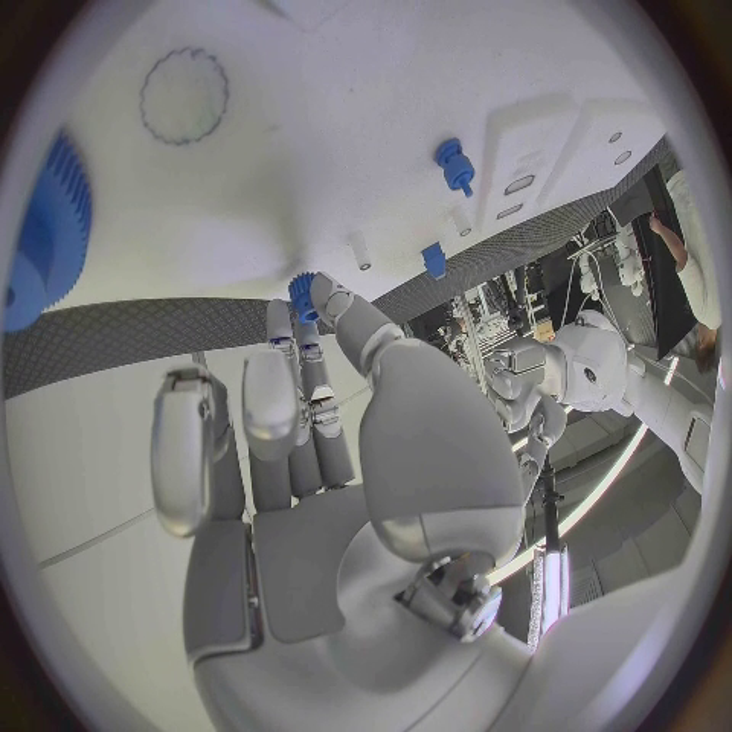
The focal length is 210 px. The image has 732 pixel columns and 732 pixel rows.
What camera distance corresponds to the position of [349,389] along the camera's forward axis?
118.9 cm

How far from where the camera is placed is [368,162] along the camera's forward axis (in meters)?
0.071

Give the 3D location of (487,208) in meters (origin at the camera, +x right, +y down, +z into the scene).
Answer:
(0.099, -0.098, 0.123)

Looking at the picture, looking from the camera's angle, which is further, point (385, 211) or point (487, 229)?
point (487, 229)

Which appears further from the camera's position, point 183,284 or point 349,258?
point 349,258

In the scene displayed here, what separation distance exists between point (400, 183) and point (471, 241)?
0.513 ft

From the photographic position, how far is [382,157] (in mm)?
71

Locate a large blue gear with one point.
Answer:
(48, 229)

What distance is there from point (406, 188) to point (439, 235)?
84 mm

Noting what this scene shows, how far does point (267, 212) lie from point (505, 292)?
822 mm

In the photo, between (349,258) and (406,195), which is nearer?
(406,195)

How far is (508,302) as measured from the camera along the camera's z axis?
2.011ft

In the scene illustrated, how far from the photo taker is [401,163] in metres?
0.076

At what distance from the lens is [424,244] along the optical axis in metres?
0.170

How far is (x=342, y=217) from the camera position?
10.1cm

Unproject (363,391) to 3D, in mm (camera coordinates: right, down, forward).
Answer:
(30, 123, 1254)

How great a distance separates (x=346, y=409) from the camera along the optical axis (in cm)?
116.8

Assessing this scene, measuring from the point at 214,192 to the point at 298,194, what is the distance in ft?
0.114
